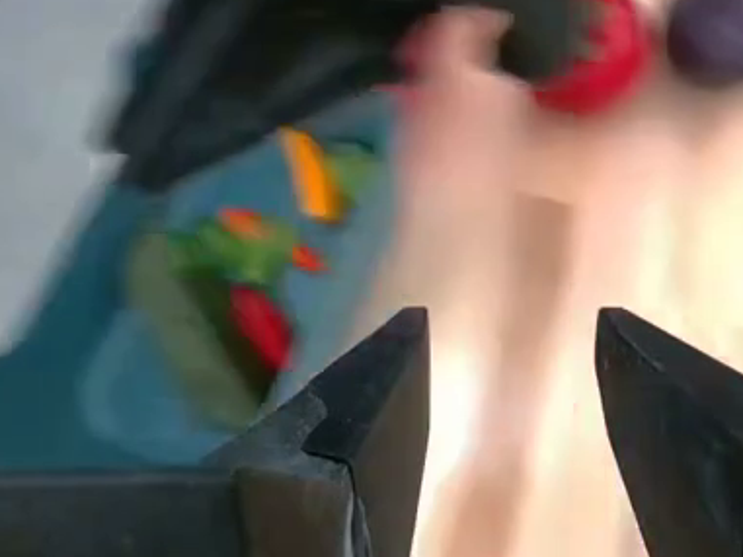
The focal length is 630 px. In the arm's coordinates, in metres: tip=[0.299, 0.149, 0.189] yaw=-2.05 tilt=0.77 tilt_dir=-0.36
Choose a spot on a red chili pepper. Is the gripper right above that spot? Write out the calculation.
Red chili pepper: pixel (260, 320)
Going straight down, the gripper lands at: (531, 445)
Gap right in the image ≈ -0.125 m
Gap up in the image ≈ 0.057 m
Image right, in the arm's axes = (cos(yaw), sin(yaw)) = (cos(-2.05), sin(-2.05)) = (-0.461, -0.887)
Image up, in the arm's axes = (-sin(yaw), cos(yaw)) = (0.887, -0.461)
Move = gap right × image right + gap up × image up = -0.125 × (-0.461, -0.887) + 0.057 × (0.887, -0.461) = (0.108, 0.085) m
Goal = tip + move = (0.299, 0.149) + (0.108, 0.085) = (0.407, 0.234) m
Distance to move = √(0.108² + 0.085²) = 0.137 m
Lined up (within 0.02 m)? 0.137 ≥ 0.02, so no
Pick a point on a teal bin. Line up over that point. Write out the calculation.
Teal bin: pixel (69, 402)
Going straight down, the gripper lands at: (531, 445)
Gap right in the image ≈ -0.217 m
Gap up in the image ≈ 0.020 m
Image right, in the arm's axes = (cos(yaw), sin(yaw)) = (cos(-2.05), sin(-2.05)) = (-0.461, -0.887)
Image up, in the arm's axes = (-sin(yaw), cos(yaw)) = (0.887, -0.461)
Move = gap right × image right + gap up × image up = -0.217 × (-0.461, -0.887) + 0.020 × (0.887, -0.461) = (0.118, 0.183) m
Goal = tip + move = (0.299, 0.149) + (0.118, 0.183) = (0.417, 0.332) m
Distance to move = √(0.118² + 0.183²) = 0.218 m
Already lined up (within 0.02 m)? 0.218 ≥ 0.02, so no
